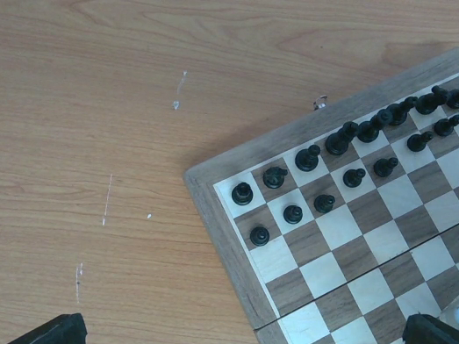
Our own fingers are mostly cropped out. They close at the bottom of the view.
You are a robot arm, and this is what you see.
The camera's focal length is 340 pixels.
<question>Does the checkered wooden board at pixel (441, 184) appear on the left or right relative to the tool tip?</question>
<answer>right</answer>
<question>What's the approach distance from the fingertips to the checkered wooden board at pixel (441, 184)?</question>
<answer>about 209 millimetres</answer>
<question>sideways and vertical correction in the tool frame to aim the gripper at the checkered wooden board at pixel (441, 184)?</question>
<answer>right: 172 millimetres; down: 32 millimetres</answer>
